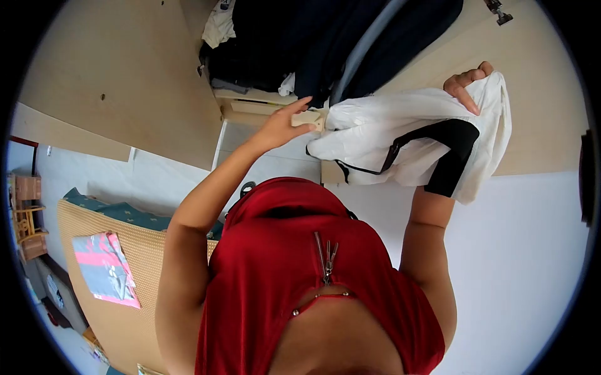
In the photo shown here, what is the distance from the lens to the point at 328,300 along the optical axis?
0.184 meters

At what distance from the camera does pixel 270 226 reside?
300 millimetres

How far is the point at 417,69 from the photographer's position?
46.4 cm

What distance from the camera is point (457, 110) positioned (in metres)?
0.170

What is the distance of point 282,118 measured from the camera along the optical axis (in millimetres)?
364

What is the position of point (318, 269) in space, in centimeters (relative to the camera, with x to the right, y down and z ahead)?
(2.2, 11.8, 22.6)

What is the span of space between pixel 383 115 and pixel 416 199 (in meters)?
0.192

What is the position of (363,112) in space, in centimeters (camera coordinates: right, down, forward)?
(11.0, -11.4, 31.1)

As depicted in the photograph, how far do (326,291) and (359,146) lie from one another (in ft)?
0.940

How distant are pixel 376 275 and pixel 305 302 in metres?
0.102

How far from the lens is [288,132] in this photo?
0.360 metres

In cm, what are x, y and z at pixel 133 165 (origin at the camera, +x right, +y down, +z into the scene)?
(-143.7, -10.0, 118.3)

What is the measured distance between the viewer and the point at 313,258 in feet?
0.785

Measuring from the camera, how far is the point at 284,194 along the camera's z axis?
14.94 inches

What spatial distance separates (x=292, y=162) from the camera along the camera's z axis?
1.456 m
